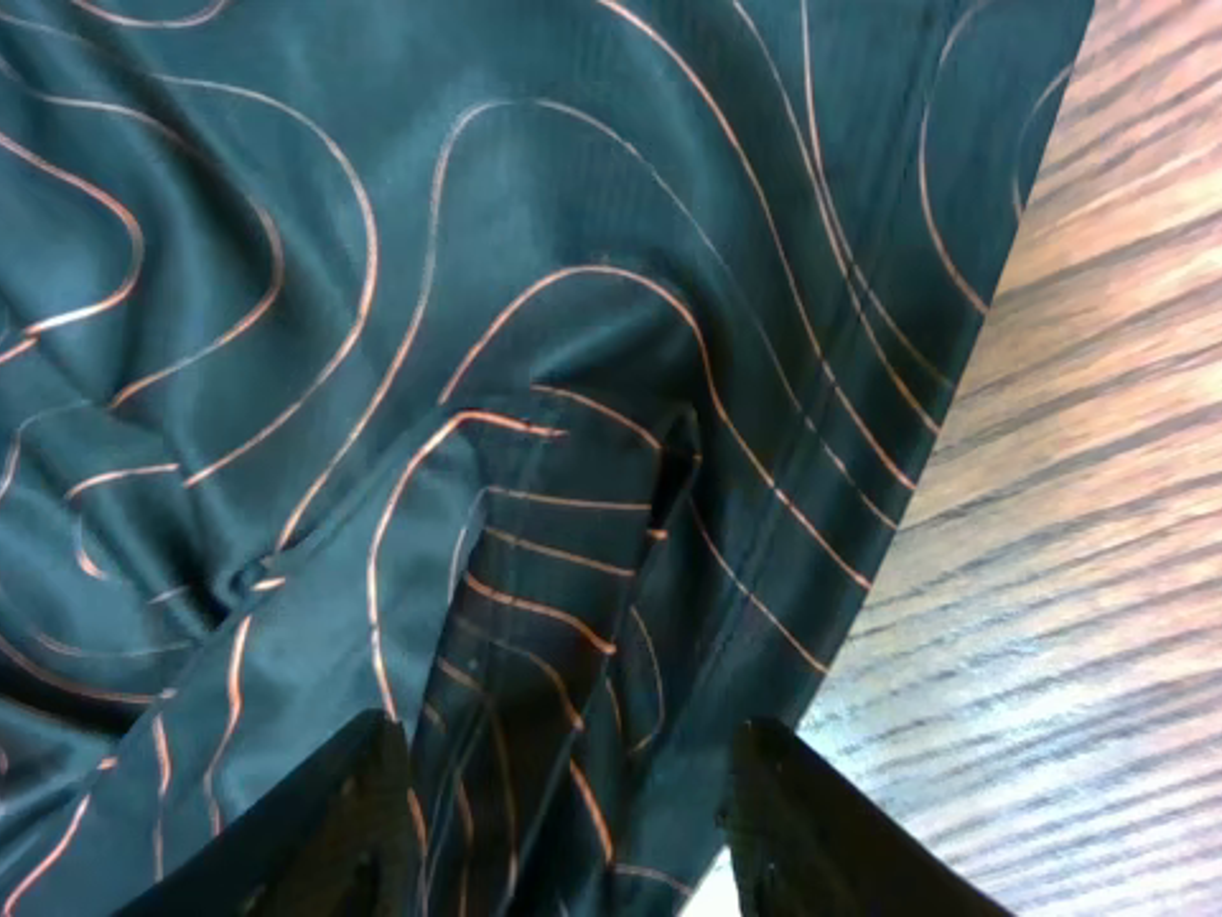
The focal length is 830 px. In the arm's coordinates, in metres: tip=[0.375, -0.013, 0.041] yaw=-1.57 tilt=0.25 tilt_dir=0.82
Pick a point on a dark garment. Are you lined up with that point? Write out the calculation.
Dark garment: pixel (362, 345)
Going straight down, the gripper lands at: (606, 615)
Gap right in the image ≈ -0.043 m
Gap up in the image ≈ 0.040 m
Image right, in the arm's axes = (cos(yaw), sin(yaw)) = (cos(-1.57), sin(-1.57)) = (0.001, -1.000)
Image up, in the arm's axes = (-sin(yaw), cos(yaw)) = (1.000, 0.001)
Move = gap right × image right + gap up × image up = -0.043 × (0.001, -1.000) + 0.040 × (1.000, 0.001) = (0.040, 0.043) m
Goal = tip + move = (0.375, -0.013) + (0.040, 0.043) = (0.415, 0.030) m
Length of the move = √(0.040² + 0.043²) = 0.059 m
Lined up (within 0.02 m)? 0.059 ≥ 0.02, so no
